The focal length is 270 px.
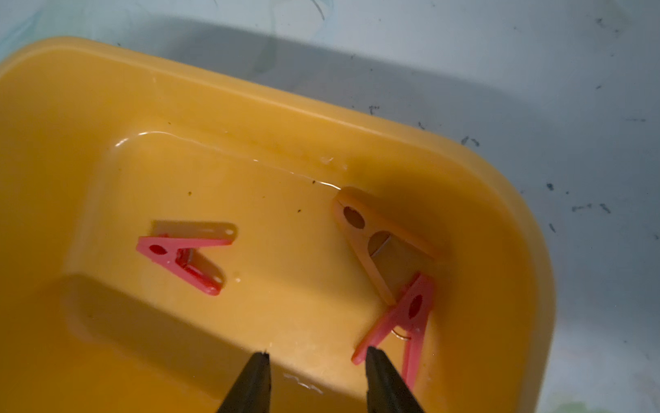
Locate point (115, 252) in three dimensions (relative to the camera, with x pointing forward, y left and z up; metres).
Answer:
(0.169, 0.140, -0.028)

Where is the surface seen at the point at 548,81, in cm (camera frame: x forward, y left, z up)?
(16.1, -11.9, 6.4)

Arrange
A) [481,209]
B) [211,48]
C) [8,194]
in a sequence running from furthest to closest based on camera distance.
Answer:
[211,48] → [8,194] → [481,209]

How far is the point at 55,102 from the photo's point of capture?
13.1 centimetres

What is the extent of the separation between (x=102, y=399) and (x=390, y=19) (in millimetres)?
255

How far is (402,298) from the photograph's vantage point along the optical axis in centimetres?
14.4

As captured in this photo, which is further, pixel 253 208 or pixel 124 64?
pixel 253 208

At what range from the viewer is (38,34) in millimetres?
197

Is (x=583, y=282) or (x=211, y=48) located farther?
(x=211, y=48)

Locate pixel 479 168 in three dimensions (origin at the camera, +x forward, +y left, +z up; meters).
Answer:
(0.094, -0.049, 0.012)

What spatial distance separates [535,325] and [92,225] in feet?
0.767

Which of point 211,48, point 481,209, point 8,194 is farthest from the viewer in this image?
point 211,48

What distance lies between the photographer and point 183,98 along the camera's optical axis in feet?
0.416

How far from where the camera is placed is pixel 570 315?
14.9 centimetres

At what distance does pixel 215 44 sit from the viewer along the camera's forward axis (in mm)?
181

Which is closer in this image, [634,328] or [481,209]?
[481,209]

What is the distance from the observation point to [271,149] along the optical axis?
0.156 meters

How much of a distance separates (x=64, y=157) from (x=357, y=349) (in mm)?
196

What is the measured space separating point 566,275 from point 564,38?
0.397 feet

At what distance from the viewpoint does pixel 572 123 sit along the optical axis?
157 mm

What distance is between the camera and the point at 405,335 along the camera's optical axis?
5.85 inches

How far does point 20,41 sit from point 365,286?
31.2cm

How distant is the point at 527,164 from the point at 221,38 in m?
0.201
